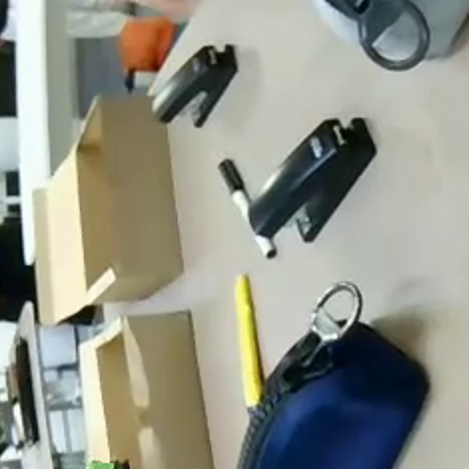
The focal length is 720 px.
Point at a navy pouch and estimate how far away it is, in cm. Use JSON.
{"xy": [336, 416], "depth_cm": 45.5}
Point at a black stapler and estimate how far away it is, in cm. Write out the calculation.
Position in the image: (314, 180)
Endpoints: (286, 159), (340, 201)
Span in pixels = sqrt((340 - 286)^2 + (201 - 159)^2) = 68 px
Actual span ≈ 5.1 cm
Distance = focal length * actual span / span in pixels = 720 * 5.1 / 68 = 54.0 cm
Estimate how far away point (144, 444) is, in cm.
81.4
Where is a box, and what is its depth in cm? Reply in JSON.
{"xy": [140, 372], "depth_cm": 82.7}
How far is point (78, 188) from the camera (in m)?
1.037
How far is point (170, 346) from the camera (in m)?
0.848
